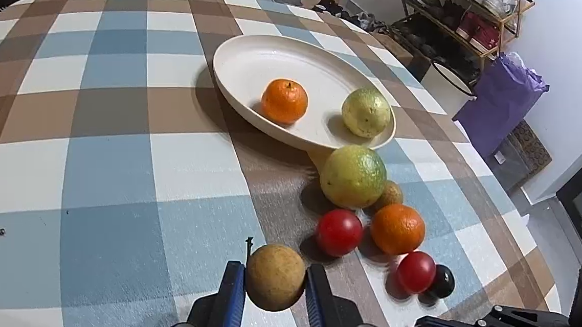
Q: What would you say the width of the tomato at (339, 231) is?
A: 3.8cm.
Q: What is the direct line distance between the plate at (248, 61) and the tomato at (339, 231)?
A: 27.0cm.
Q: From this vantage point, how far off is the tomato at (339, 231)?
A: 23.5cm.
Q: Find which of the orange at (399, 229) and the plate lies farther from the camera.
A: The plate.
